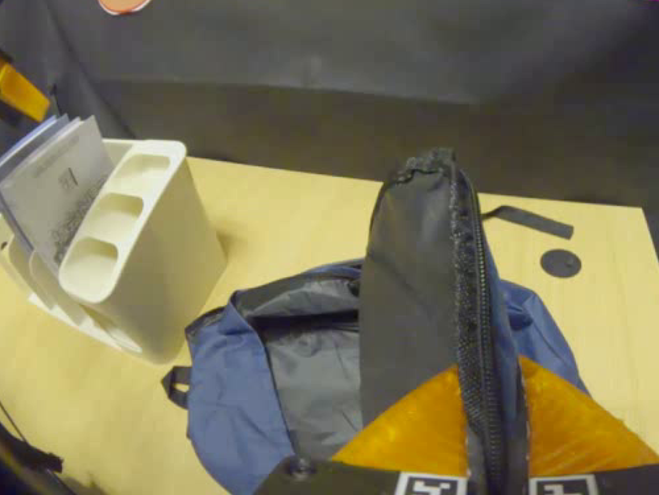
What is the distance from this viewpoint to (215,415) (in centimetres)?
41.7

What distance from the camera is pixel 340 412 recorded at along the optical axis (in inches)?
15.46

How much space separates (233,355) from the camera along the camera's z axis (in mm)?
466

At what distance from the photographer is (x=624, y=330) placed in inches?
16.02

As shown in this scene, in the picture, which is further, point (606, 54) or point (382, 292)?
point (606, 54)

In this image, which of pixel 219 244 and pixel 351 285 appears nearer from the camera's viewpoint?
pixel 351 285

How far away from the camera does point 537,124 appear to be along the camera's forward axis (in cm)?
51.3

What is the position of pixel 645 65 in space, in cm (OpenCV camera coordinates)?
(35.7, -24.9, 37.1)

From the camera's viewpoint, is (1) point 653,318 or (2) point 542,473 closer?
(2) point 542,473

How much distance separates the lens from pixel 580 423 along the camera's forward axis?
88 millimetres

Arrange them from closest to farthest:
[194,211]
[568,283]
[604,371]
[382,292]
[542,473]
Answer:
[542,473], [382,292], [604,371], [568,283], [194,211]

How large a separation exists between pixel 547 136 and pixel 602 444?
1.816 ft

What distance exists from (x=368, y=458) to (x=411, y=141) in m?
0.603

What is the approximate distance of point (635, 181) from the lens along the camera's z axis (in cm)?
50.5

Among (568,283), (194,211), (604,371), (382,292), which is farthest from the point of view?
(194,211)

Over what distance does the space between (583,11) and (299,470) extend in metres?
0.541

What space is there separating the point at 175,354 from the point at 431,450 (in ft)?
1.637

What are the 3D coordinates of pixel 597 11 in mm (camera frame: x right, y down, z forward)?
(282, -311, 357)

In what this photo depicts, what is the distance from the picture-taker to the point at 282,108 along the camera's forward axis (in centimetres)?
69.9

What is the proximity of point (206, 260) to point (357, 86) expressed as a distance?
352 millimetres

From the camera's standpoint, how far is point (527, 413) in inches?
3.93

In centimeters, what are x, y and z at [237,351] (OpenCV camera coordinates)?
(-11.0, 12.9, 46.9)

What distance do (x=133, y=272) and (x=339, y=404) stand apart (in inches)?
10.24
